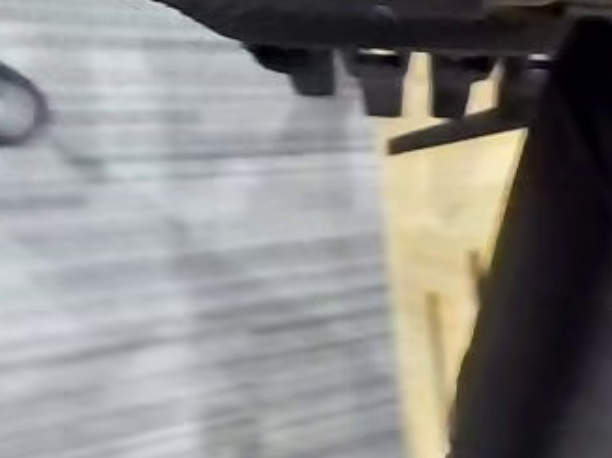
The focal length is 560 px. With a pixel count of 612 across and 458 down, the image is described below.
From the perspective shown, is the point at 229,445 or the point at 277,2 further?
the point at 229,445

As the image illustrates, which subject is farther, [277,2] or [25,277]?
[25,277]

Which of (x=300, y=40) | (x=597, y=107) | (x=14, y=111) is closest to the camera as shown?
(x=597, y=107)

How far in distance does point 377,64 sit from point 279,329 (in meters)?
0.56

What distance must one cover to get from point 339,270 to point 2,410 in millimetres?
329

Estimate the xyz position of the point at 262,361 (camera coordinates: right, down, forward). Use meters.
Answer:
(-0.042, 0.141, 0.640)

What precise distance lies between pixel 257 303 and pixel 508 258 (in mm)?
588

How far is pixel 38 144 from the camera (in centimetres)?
58.9

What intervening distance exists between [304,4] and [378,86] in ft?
0.20

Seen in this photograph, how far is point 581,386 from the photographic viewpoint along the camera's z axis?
4.8 centimetres

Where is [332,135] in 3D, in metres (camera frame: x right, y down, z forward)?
(0.028, -0.103, 0.624)

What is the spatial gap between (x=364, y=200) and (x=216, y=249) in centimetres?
16.2

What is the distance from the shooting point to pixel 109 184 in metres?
0.60

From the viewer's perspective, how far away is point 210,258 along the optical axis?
0.62m

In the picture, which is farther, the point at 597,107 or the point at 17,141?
the point at 17,141

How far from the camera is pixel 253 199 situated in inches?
24.45

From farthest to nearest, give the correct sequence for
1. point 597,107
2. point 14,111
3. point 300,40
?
1. point 14,111
2. point 300,40
3. point 597,107

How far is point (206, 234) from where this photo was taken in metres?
0.62

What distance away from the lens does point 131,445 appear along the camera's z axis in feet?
2.07

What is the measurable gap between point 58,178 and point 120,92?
9.7 centimetres

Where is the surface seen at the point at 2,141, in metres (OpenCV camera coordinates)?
(-0.264, -0.082, 0.584)

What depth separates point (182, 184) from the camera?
2.002 feet

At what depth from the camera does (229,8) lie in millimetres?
67
